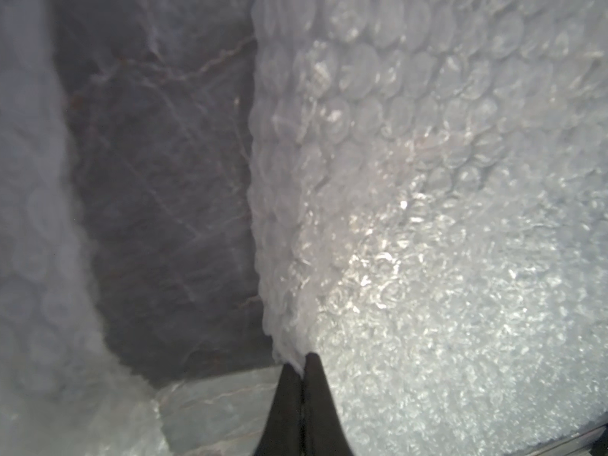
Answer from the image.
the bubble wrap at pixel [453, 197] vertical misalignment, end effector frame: Up by 6 cm
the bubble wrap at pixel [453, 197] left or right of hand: Right
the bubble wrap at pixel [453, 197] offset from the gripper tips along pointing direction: 2 cm
